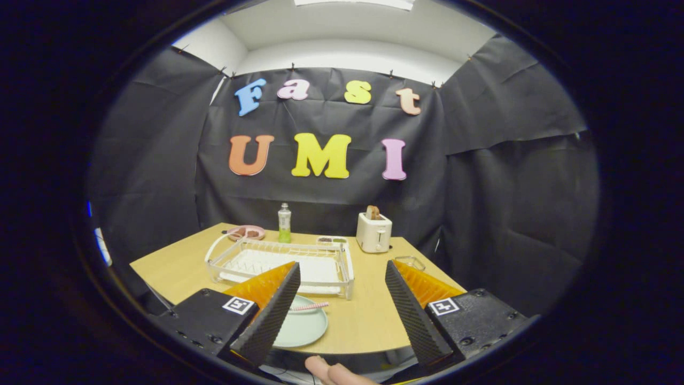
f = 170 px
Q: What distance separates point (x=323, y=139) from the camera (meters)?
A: 1.006 meters
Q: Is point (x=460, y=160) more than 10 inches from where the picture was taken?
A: Yep
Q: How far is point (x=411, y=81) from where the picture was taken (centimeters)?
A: 102.0 centimeters
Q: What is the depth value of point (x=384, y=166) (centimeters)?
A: 105.6 centimeters
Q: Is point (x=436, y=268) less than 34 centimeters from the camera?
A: Nope
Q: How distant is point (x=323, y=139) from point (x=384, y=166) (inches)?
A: 16.9 inches
